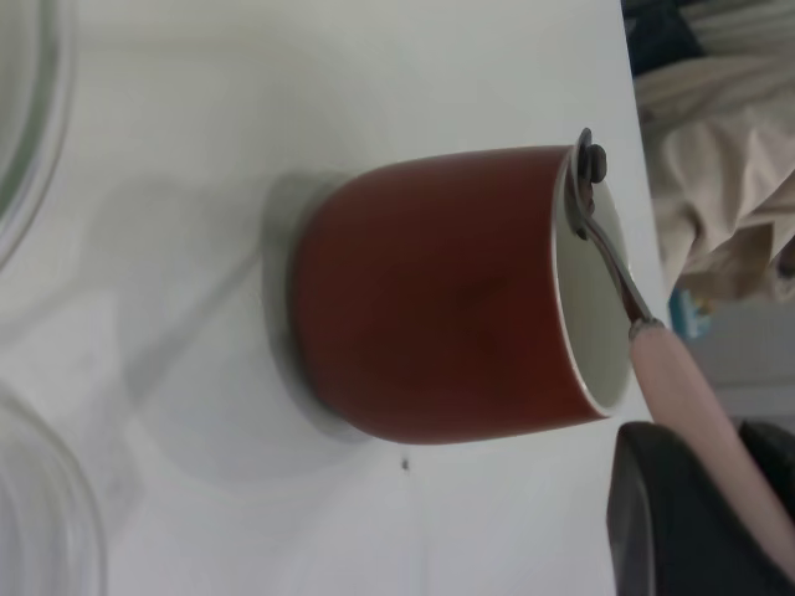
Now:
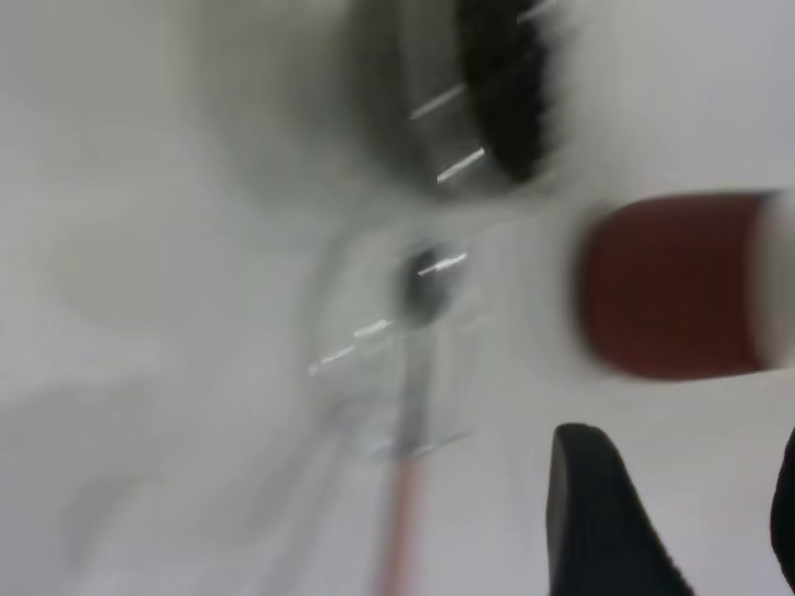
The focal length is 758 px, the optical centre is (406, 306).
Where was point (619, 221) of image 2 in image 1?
[338, 206]
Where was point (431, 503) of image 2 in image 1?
out of view
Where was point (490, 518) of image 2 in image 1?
out of view
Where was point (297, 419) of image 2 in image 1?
out of view
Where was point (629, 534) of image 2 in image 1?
on the gripper
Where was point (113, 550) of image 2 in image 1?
out of view
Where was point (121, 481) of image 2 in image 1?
out of view
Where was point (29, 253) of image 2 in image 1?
out of view
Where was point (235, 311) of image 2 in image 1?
out of view
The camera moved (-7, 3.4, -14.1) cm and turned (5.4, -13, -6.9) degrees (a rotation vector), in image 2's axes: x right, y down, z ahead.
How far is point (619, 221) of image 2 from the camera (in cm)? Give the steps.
In image 1: (338, 206)
Lens distortion: small
Without the rotation = (338, 206) rotated by (-5.4, 13, 6.9) degrees = (519, 281)
Disparity in x = 519 - 619 = -100 px
Pixels from centre = 519 - 406 = 113 px
Depth = (focal length × move right - pixels from centre × move ahead) / disparity = (758 × (-7) - 113 × (-14.1)) / (-100) = (-5306 - (-1593.3)) / (-100) = -3712.7 / (-100) = 37.1 cm
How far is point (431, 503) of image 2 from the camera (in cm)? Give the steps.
In image 1: out of view, so can't triangulate
Estimated depth ≈ 30.3 cm
